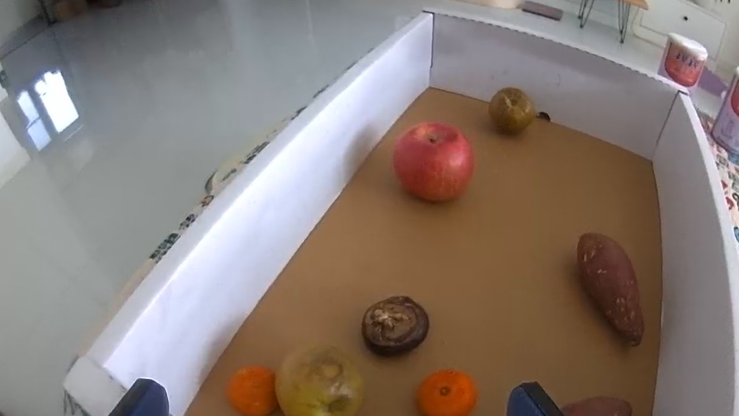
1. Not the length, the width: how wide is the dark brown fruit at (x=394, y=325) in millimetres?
42
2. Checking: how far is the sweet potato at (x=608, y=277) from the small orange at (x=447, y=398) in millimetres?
149
